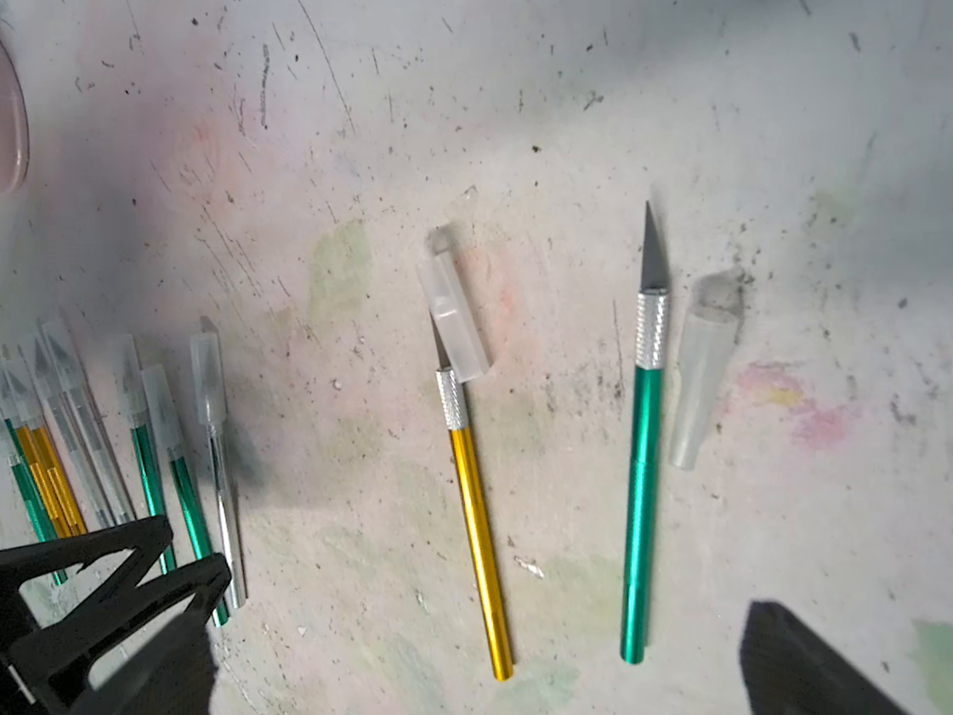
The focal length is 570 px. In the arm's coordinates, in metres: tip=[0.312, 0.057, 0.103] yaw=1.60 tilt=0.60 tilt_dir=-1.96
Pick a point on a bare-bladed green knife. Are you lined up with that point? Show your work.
Bare-bladed green knife: pixel (656, 284)
Spot straight below the gripper: (629, 427)
Gap right in the image ≈ 0.004 m
Gap up in the image ≈ 0.041 m
Image right, in the arm's axes = (cos(yaw), sin(yaw)) = (cos(1.60), sin(1.60)) = (-0.029, 1.000)
Image up, in the arm's axes = (-sin(yaw), cos(yaw)) = (-1.000, -0.029)
Move = gap right × image right + gap up × image up = 0.004 × (-0.029, 1.000) + 0.041 × (-1.000, -0.029) = (-0.041, 0.003) m
New position = tip + move = (0.312, 0.057) + (-0.041, 0.003) = (0.271, 0.060) m
Length of the move = √((-0.041)² + 0.003²) = 0.041 m
Lined up (within 0.02 m)? 0.041 ≥ 0.02, so no
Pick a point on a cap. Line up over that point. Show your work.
Cap: pixel (441, 284)
Spot straight below the gripper: (629, 427)
Gap right in the image ≈ -0.068 m
Gap up in the image ≈ 0.033 m
Image right, in the arm's axes = (cos(yaw), sin(yaw)) = (cos(1.60), sin(1.60)) = (-0.029, 1.000)
Image up, in the arm's axes = (-sin(yaw), cos(yaw)) = (-1.000, -0.029)
Move = gap right × image right + gap up × image up = -0.068 × (-0.029, 1.000) + 0.033 × (-1.000, -0.029) = (-0.031, -0.069) m
New position = tip + move = (0.312, 0.057) + (-0.031, -0.069) = (0.281, -0.012) m
Length of the move = √((-0.031)² + (-0.069)²) = 0.076 m
Lined up before moving (within 0.02 m)? 0.076 ≥ 0.02, so no
